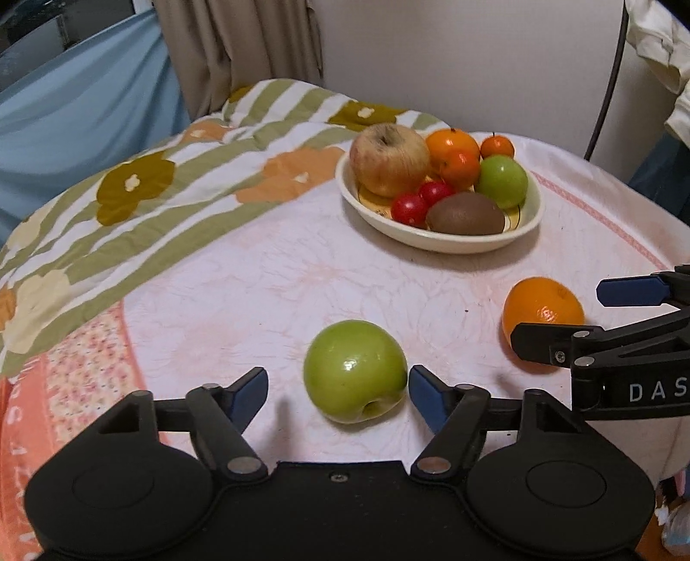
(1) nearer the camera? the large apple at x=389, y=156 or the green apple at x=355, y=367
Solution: The green apple
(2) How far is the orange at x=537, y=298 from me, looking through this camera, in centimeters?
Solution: 16.6 cm
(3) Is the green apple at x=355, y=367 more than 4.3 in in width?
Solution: No
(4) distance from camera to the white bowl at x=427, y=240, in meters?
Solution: 0.220 m
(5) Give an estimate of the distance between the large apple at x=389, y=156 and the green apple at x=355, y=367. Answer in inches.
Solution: 7.2 in
